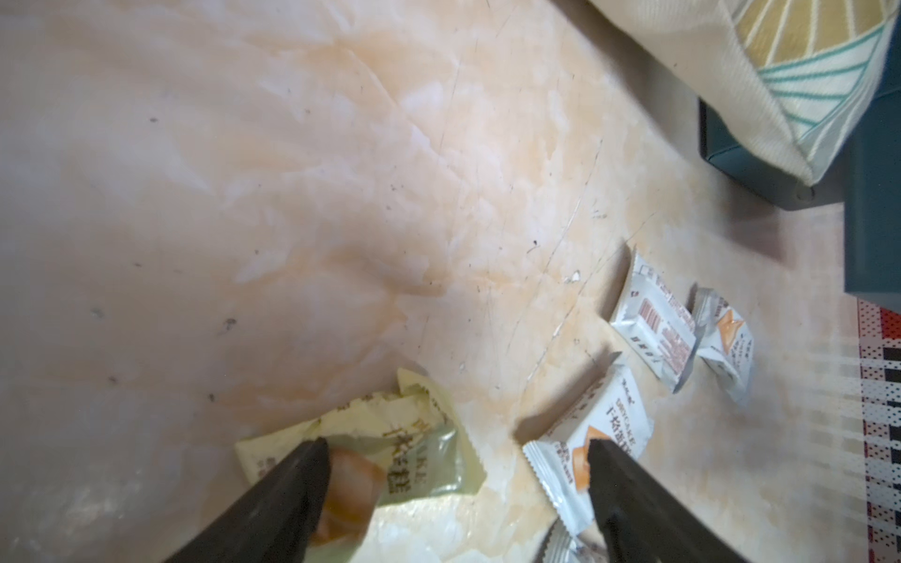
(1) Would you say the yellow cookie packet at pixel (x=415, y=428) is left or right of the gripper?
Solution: left
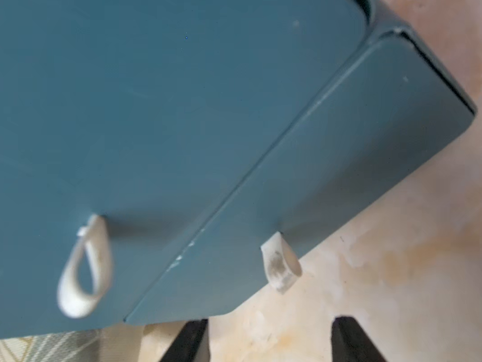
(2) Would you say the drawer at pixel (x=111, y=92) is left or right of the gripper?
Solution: left
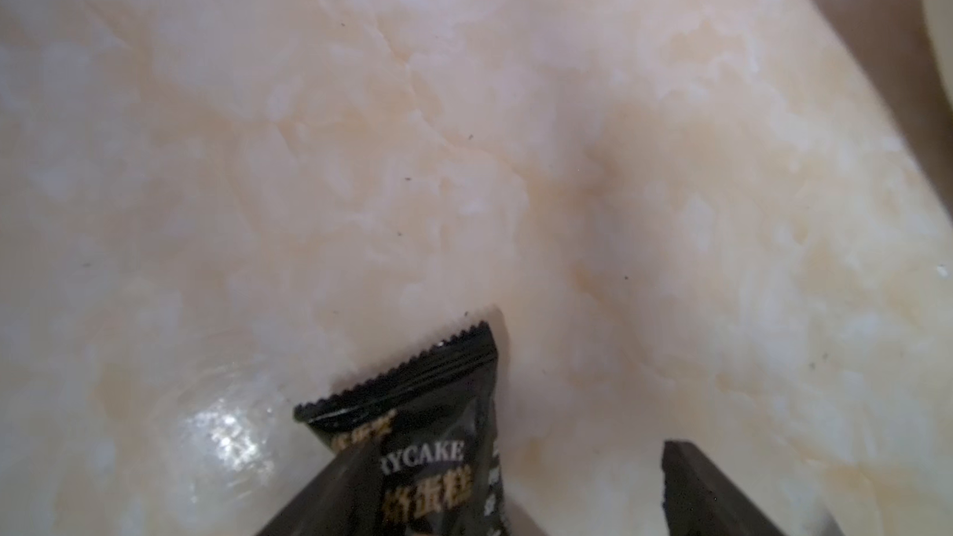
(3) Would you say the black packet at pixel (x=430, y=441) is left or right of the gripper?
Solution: left
